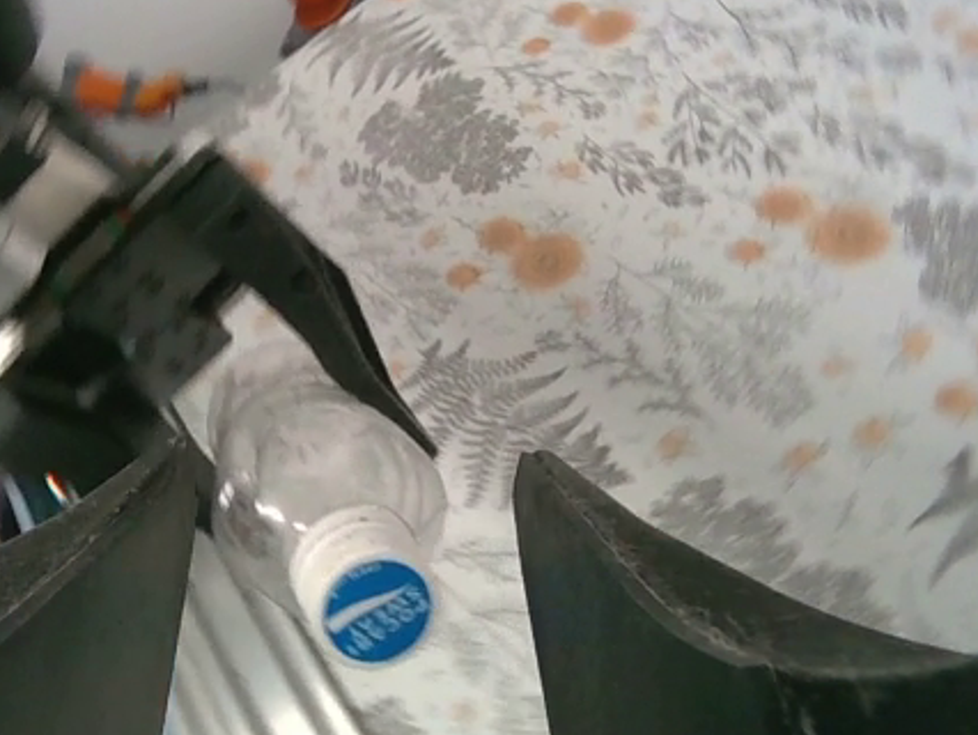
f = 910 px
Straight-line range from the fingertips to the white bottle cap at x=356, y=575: 2 in.
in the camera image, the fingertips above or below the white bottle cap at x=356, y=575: Above.
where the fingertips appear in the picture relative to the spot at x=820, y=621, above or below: Above.
